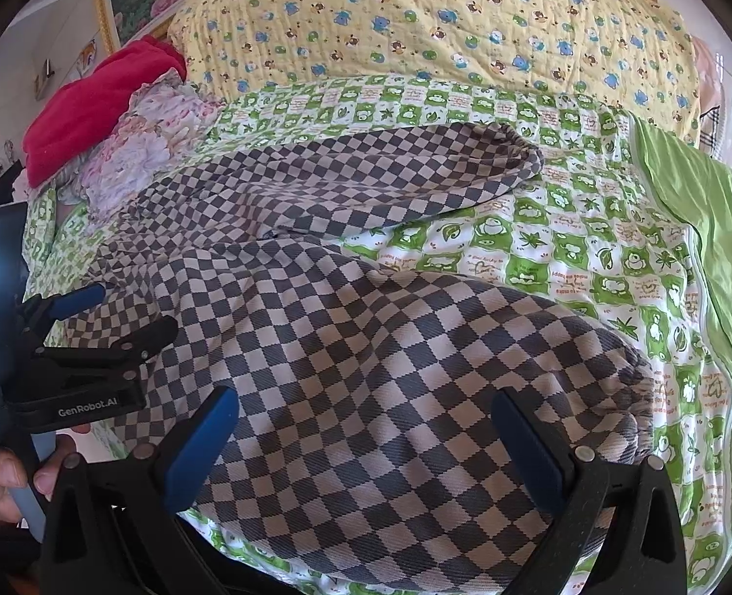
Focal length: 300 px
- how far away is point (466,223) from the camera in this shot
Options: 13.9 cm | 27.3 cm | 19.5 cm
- 27.3 cm
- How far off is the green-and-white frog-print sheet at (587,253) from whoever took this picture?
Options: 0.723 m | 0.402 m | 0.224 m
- 0.224 m
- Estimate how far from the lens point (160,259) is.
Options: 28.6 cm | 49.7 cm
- 28.6 cm
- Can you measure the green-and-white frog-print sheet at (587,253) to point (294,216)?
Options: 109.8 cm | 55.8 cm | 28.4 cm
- 28.4 cm
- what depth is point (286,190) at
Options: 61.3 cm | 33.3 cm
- 33.3 cm
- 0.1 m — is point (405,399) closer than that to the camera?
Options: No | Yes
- No
